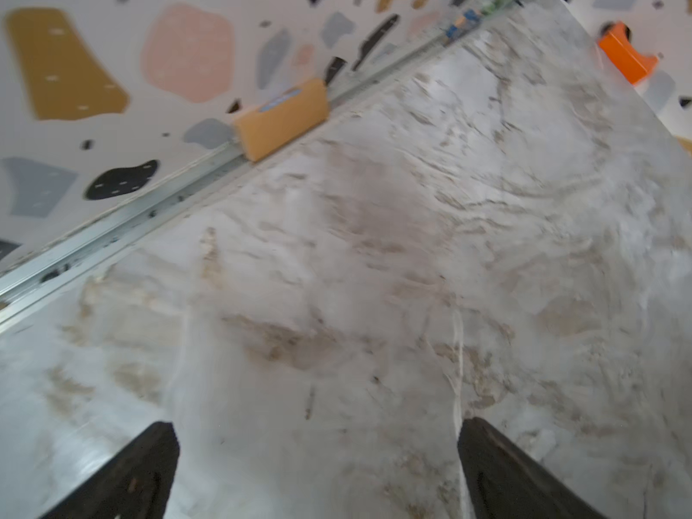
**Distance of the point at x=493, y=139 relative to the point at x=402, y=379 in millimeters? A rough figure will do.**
203 mm.

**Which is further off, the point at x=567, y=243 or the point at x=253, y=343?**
The point at x=567, y=243.

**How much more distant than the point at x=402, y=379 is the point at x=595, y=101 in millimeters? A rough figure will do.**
141 mm.

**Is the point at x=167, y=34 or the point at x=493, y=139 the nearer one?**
The point at x=167, y=34.

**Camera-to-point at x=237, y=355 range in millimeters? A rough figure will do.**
155 mm.

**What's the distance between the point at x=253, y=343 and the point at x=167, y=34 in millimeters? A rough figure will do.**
158 mm.

